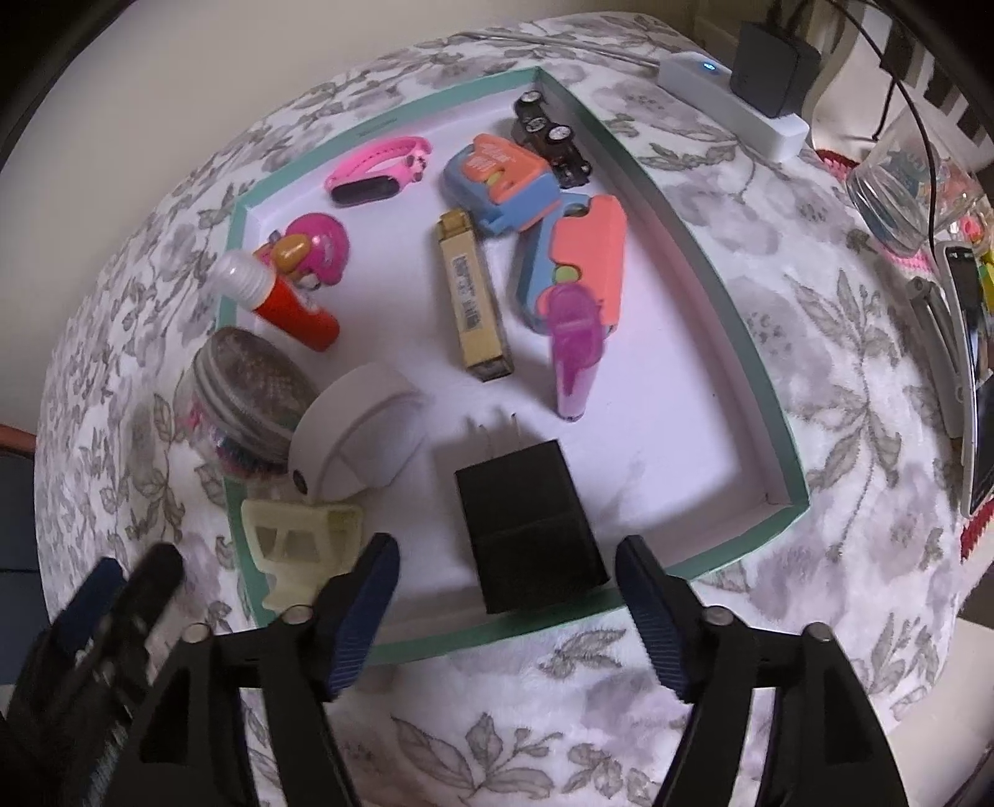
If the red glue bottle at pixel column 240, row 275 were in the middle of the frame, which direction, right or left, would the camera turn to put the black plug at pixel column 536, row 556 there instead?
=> right
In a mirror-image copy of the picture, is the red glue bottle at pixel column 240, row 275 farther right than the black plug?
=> yes
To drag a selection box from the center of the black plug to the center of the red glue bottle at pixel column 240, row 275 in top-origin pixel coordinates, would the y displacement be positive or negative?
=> negative
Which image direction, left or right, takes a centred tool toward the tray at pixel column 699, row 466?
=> right
